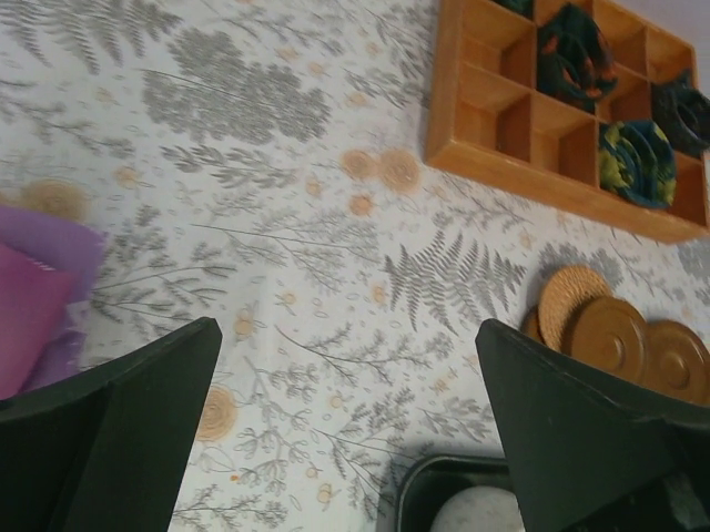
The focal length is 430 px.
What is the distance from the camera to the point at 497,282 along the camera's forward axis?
421mm

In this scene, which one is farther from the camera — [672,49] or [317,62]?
[672,49]

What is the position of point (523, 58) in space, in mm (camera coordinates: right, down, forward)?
(174, -225, 449)

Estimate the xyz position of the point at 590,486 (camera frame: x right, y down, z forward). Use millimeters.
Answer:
(43, 40, 79)

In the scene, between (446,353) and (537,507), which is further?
(446,353)

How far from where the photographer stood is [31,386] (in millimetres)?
257

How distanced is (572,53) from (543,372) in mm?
469

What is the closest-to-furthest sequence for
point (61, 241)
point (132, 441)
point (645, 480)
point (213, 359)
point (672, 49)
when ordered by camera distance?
point (645, 480)
point (132, 441)
point (213, 359)
point (61, 241)
point (672, 49)

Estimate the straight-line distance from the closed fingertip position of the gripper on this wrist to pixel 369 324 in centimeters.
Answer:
21.7

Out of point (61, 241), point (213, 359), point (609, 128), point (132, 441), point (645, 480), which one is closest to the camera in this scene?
point (645, 480)

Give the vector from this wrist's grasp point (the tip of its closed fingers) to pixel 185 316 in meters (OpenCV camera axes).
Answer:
(-0.122, 0.014, 0.165)

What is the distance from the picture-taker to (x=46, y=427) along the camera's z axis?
6.7 cm

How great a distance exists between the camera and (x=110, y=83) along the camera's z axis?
32.9 cm

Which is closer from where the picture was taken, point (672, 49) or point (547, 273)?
point (547, 273)

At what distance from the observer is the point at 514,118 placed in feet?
1.440

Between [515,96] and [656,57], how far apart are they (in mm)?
277

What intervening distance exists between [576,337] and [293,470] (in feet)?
0.934

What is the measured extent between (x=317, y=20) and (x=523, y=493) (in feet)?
1.409

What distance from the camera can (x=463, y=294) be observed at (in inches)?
15.89

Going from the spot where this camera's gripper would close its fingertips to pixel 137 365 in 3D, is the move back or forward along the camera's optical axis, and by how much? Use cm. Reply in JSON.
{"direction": "back", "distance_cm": 5.1}

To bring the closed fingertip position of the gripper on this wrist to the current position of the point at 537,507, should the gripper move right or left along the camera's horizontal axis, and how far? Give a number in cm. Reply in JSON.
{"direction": "right", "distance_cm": 4.7}

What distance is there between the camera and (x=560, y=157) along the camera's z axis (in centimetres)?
47.9

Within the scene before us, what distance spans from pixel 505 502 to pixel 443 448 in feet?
0.222

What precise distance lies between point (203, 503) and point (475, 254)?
308 millimetres

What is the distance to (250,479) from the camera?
0.307 meters

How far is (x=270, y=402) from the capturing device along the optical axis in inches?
12.71

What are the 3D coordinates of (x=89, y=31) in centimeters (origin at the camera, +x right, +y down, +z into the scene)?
(-20.8, -18.7, 33.1)
